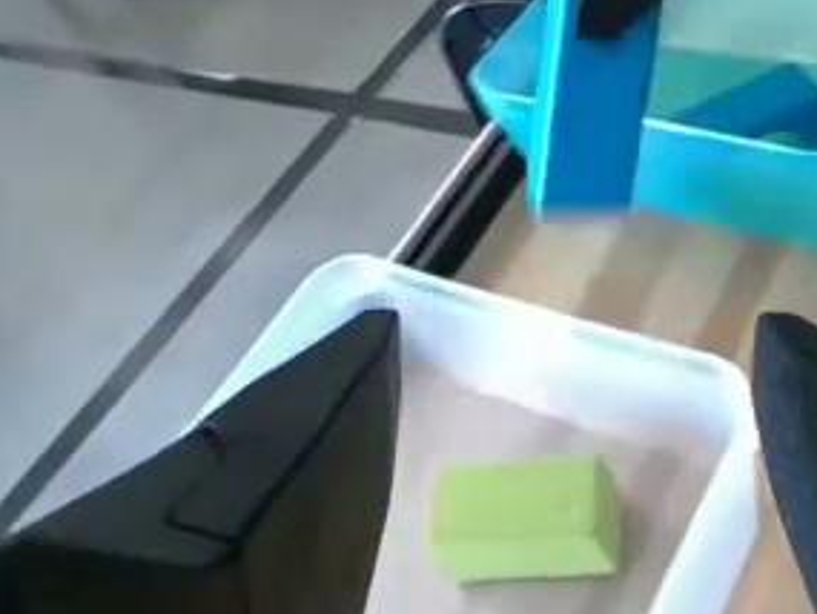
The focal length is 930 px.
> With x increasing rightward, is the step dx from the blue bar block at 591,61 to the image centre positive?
No
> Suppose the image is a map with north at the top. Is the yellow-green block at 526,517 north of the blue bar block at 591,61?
No
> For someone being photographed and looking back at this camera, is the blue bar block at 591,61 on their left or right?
Left
